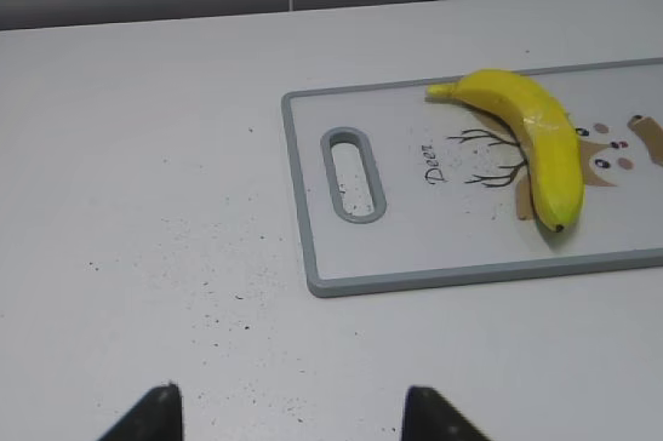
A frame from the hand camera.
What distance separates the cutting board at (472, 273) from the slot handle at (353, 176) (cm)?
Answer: roughly 12.7 centimeters
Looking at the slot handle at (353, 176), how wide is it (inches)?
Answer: roughly 1.6 inches
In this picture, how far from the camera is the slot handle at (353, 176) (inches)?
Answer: roughly 18.8 inches
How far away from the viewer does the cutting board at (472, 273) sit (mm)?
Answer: roughly 409 millimeters
